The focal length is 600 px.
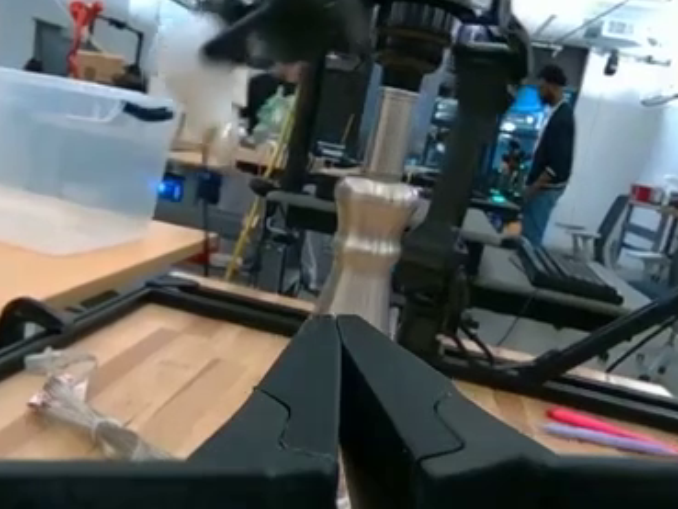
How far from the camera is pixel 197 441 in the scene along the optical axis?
1.614 ft

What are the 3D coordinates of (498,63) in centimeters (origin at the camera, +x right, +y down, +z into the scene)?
(18.5, -22.4, 71.3)

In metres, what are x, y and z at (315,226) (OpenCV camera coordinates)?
(-0.053, -0.058, 1.248)

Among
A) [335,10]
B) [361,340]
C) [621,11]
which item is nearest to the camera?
[361,340]

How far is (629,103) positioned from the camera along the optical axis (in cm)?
575.8

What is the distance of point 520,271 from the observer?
1346 mm

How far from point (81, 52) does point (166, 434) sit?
2.733m

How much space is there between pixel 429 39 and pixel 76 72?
2854 millimetres

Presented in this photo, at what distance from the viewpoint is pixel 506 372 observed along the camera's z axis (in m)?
0.770

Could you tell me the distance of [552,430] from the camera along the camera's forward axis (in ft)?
2.209

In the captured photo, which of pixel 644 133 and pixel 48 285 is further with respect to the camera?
pixel 644 133

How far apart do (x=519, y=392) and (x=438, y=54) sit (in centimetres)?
58.2

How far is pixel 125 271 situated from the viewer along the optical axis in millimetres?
910

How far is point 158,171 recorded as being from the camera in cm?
105.7

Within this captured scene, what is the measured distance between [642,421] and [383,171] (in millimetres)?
630

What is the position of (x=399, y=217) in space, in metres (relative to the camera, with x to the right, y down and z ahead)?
(0.027, -0.017, 0.282)

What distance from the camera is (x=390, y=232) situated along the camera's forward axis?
281mm

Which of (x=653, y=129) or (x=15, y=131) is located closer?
(x=15, y=131)

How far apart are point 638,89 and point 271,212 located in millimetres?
5522

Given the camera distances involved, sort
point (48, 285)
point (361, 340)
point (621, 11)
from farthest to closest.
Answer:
1. point (621, 11)
2. point (48, 285)
3. point (361, 340)

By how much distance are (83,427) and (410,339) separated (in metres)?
0.438

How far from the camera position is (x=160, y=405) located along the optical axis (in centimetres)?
54.1

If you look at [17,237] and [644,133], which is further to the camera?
[644,133]
